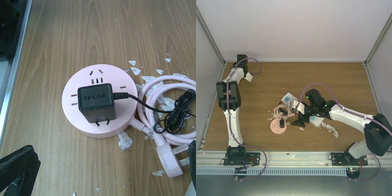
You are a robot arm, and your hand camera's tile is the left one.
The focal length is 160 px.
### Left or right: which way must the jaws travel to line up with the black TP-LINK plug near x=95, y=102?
Left

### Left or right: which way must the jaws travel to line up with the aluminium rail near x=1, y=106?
Left

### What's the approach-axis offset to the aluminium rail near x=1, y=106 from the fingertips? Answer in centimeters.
~14.5 centimeters

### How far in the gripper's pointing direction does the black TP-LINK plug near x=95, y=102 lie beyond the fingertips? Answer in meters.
~0.066 meters

